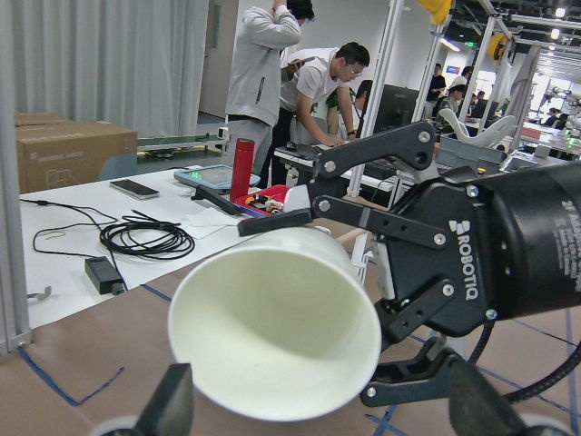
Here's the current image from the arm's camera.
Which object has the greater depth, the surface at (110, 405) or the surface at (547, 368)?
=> the surface at (547, 368)
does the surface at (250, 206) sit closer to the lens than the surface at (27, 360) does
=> no
